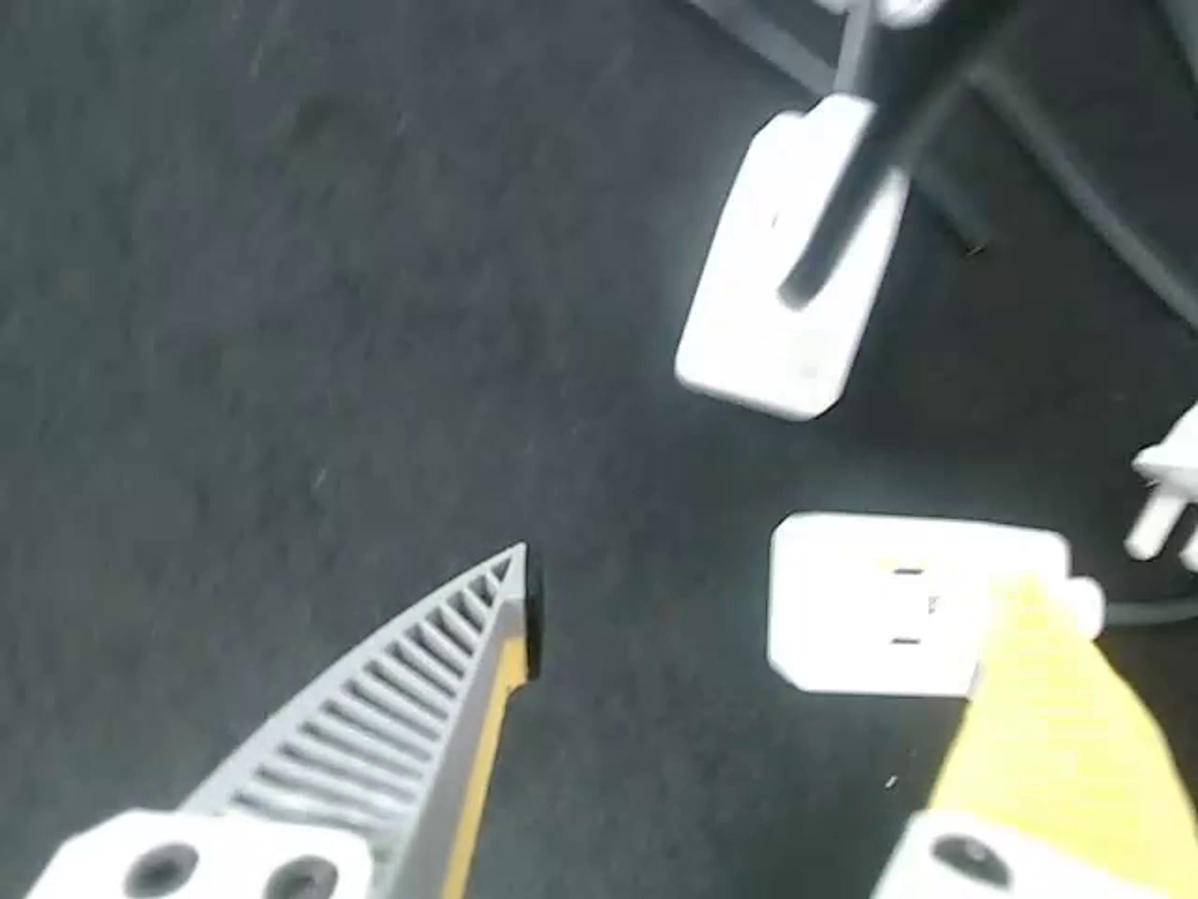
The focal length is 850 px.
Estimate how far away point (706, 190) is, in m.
0.175
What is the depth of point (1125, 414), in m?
0.166
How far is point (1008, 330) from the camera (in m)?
0.169
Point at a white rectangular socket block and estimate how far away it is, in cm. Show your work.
Pixel: (861, 600)
Endpoints: (933, 695), (940, 519)
Apparent size = √((940 − 933)² + (695 − 519)²) = 176 px
True size ≈ 3.1 cm
Distance = focal length × true size ÷ apparent size = 850 × 3.1 ÷ 176 = 15.0 cm
